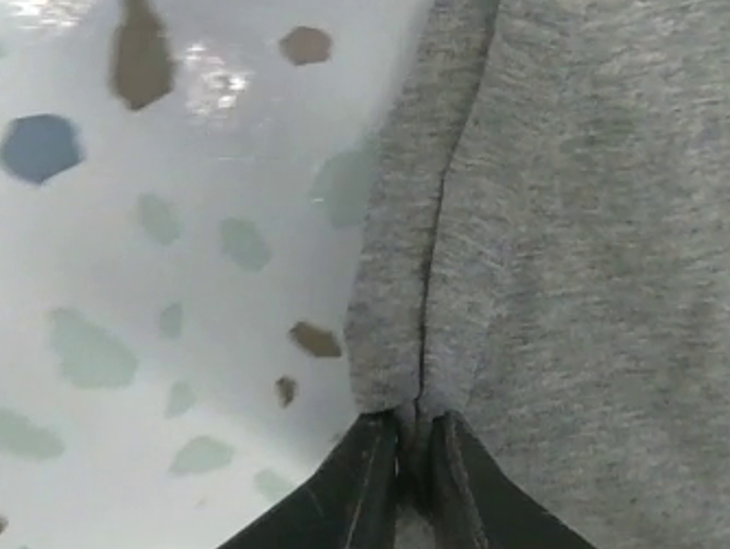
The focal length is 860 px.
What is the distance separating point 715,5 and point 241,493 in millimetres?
128

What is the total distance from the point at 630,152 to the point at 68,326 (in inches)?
4.34

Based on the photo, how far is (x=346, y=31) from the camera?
0.483 ft

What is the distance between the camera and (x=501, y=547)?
0.279 ft

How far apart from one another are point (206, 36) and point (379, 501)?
0.281 feet

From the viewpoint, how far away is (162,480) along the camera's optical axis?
0.18 meters

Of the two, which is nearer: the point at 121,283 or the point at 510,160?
the point at 510,160

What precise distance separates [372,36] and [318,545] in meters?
0.09

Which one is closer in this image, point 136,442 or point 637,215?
point 637,215

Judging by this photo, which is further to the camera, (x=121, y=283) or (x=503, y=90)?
(x=121, y=283)

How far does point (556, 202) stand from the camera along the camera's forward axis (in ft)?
0.49

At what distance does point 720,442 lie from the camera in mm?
156

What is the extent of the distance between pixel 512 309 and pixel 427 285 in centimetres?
1.6

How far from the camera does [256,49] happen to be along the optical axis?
150mm

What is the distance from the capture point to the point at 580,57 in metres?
0.14

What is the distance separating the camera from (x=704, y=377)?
154 millimetres

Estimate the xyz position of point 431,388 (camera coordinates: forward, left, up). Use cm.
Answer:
(14.9, -1.2, -2.0)

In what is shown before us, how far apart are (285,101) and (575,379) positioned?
7.2cm

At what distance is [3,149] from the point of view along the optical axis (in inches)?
6.30

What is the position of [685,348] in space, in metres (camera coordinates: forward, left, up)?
(0.153, -0.059, -0.014)

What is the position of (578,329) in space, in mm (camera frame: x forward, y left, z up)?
(154, -39, -10)
